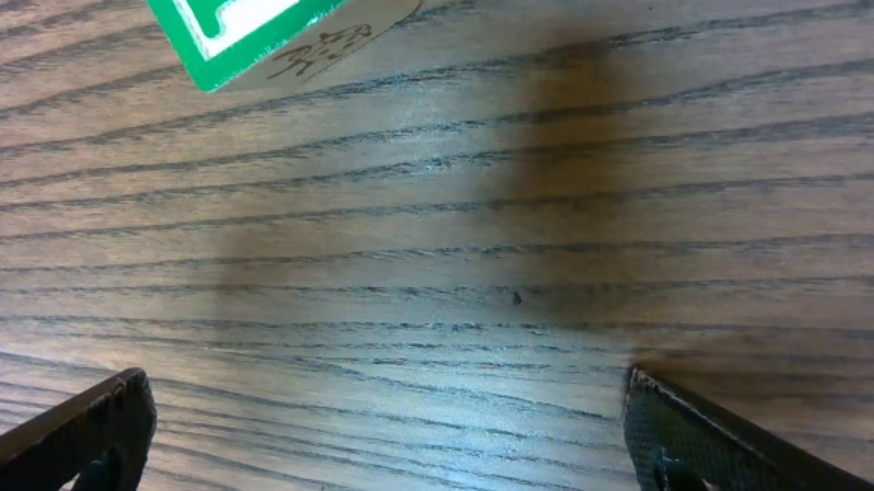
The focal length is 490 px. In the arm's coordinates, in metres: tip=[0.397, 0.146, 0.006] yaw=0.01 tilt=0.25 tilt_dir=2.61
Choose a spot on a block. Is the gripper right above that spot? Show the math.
Block: at (267, 9)
Going straight down, the gripper lands at: (400, 354)
Offset right in the image ~ -0.011 m
Offset up in the image ~ 0.068 m
Image right, in the arm's axes = (cos(yaw), sin(yaw)) = (cos(0.01), sin(0.01)) = (1.000, 0.010)
Image up, in the arm's axes = (-sin(yaw), cos(yaw)) = (-0.010, 1.000)
Move = offset right * image right + offset up * image up = -0.011 * (1.000, 0.010) + 0.068 * (-0.010, 1.000) = (-0.012, 0.068) m
Target = tip + move = (0.397, 0.146) + (-0.012, 0.068) = (0.385, 0.214) m
Distance to move = sqrt((-0.012)**2 + 0.068**2) = 0.069 m
Lined up (within 0.02 m)? 0.069 >= 0.02, so no
